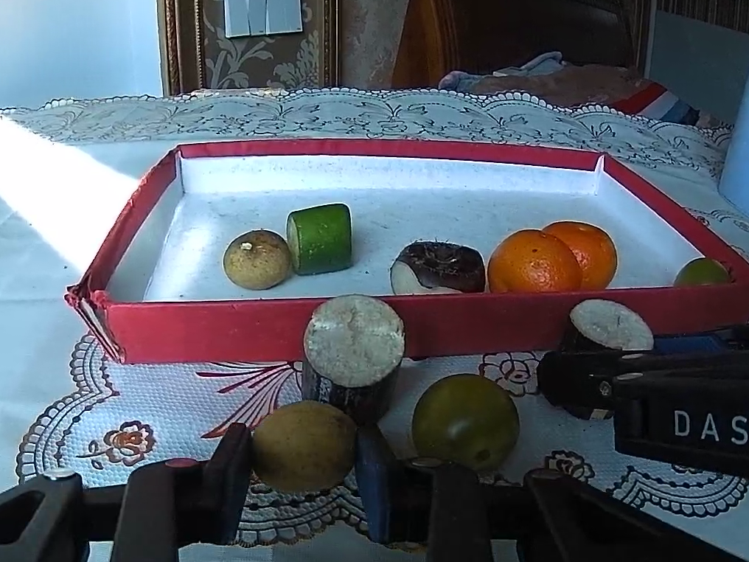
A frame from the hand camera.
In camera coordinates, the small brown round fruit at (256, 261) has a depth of 24.4 centimeters.
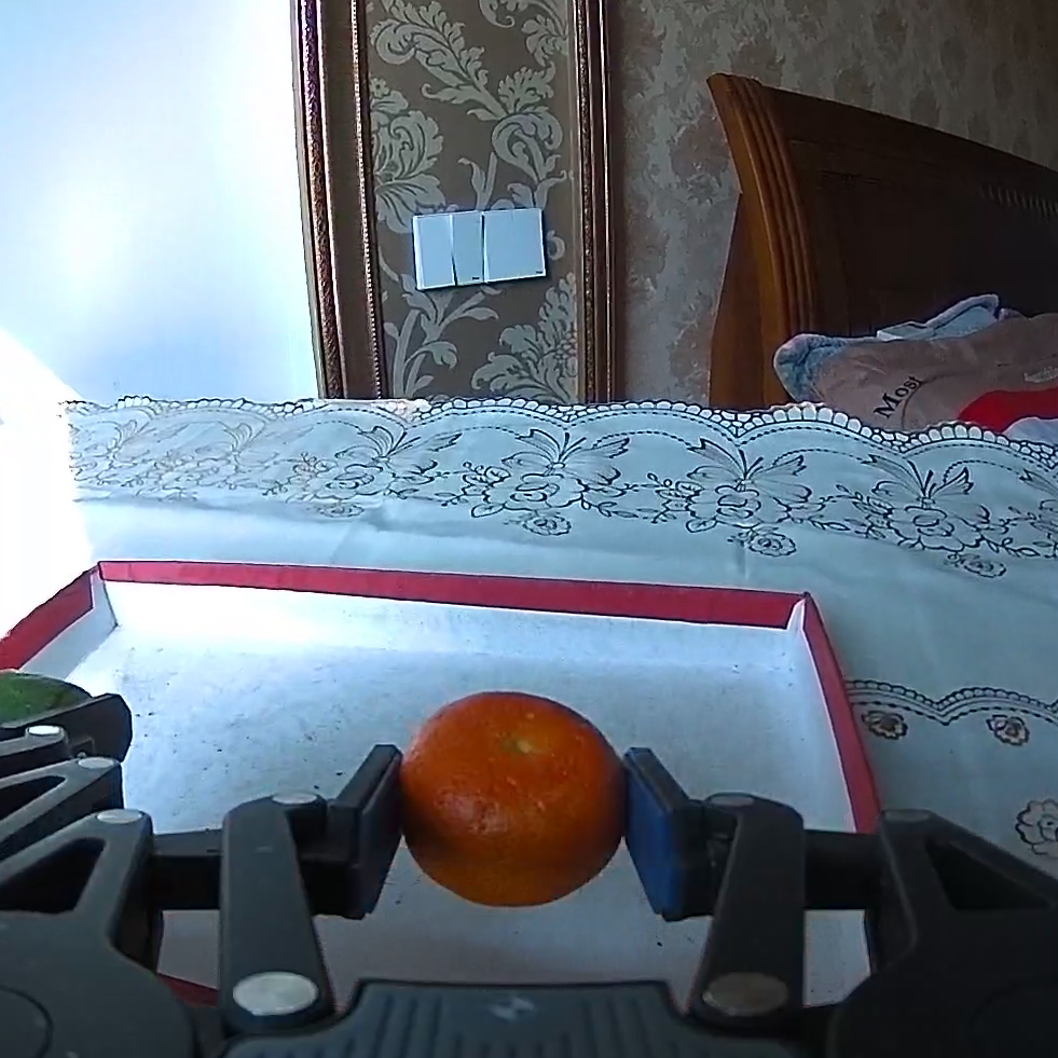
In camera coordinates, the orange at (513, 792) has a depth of 12.1 centimeters.
